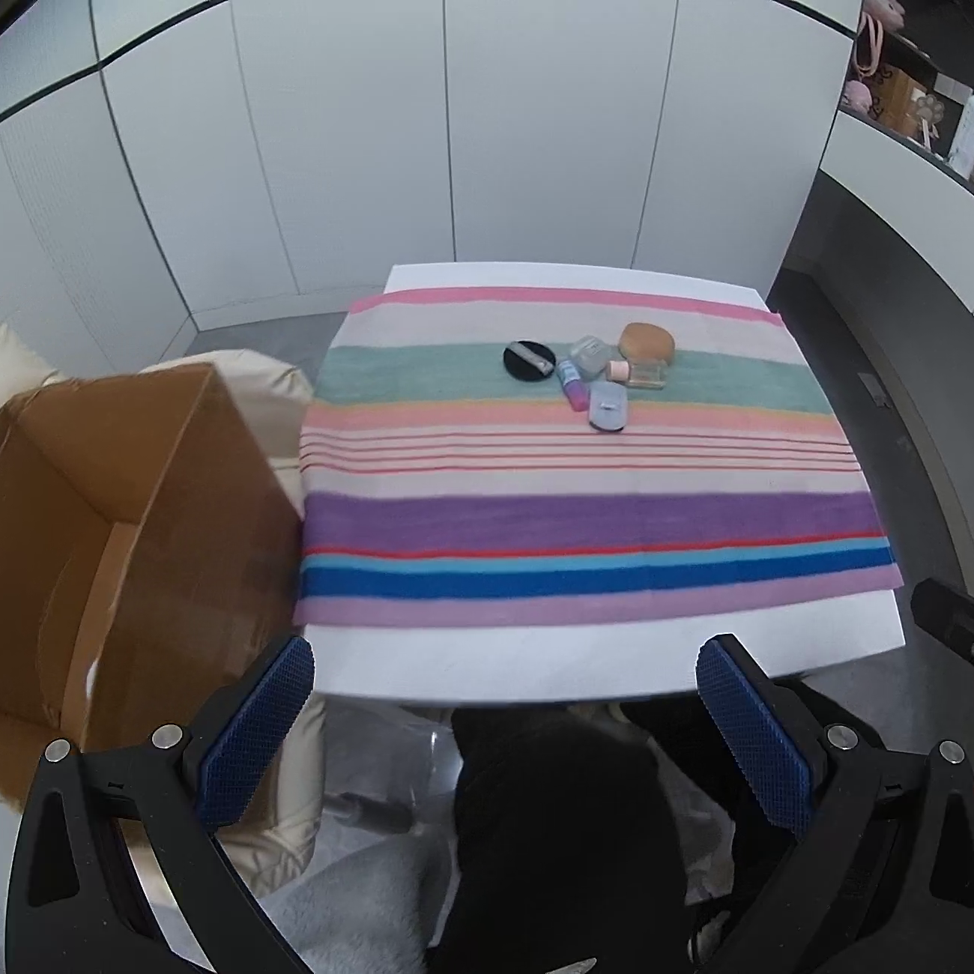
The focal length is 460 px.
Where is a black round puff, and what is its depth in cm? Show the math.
Position in the image: (530, 360)
Edges: (503, 361), (557, 361)
Span in pixels = 557 - 503 = 54 px
Physical span: about 5.5 cm
Depth = focal length * physical span / span in pixels = 460 * 5.5 / 54 = 46.9 cm
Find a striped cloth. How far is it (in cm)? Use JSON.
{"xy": [582, 518], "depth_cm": 37.3}
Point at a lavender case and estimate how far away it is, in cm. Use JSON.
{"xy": [608, 407], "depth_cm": 41.8}
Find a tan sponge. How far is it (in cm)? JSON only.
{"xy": [646, 343], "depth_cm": 46.2}
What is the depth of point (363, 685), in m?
0.304
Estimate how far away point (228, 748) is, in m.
0.065
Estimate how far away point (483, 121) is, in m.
0.740
